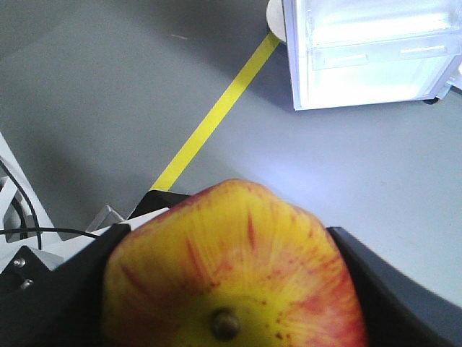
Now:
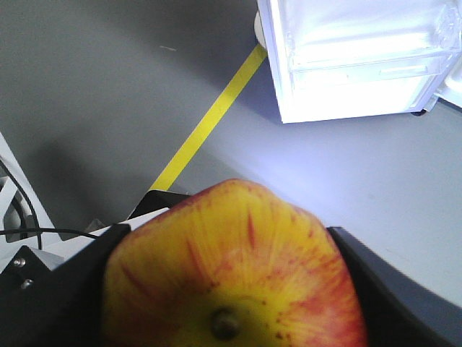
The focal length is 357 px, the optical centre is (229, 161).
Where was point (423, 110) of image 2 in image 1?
[436, 98]
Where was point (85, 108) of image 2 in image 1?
[96, 95]
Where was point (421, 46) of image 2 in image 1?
[441, 27]
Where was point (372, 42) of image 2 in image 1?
[392, 22]
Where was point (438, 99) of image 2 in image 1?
[451, 87]
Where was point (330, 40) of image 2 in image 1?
[350, 20]
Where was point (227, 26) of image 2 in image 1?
[238, 15]
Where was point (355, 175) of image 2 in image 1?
[367, 162]
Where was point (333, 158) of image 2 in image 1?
[344, 146]
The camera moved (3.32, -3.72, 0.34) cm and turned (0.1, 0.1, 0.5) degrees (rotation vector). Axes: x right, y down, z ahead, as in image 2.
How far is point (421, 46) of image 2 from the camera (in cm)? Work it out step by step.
Same point in image 1: (441, 27)
Lens distortion: small
With the camera's turn undone = (441, 27) rotated by (-0.1, -0.1, -0.5) degrees = (439, 26)
Disparity in y = 26 − 46 = -20 px
Pixels from centre = 26 − 161 = -135 px
Depth = (focal length × move down − pixels from centre × move ahead) / disparity = (357 × (-3.72) − (-135) × 0.34) / (-20) = (-1328.04 − (-45.9)) / (-20) = -1282.14 / (-20) = 64.1 cm
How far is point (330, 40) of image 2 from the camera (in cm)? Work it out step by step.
Same point in image 1: (350, 20)
Lens distortion: small
With the camera's turn undone = (350, 20) rotated by (-0.1, -0.1, -0.5) degrees = (348, 20)
Disparity in y = 20 − 40 = -20 px
Pixels from centre = 20 − 161 = -141 px
Depth = (focal length × move down − pixels from centre × move ahead) / disparity = (357 × (-3.72) − (-141) × 0.34) / (-20) = (-1328.04 − (-47.94)) / (-20) = -1280.1 / (-20) = 64.0 cm
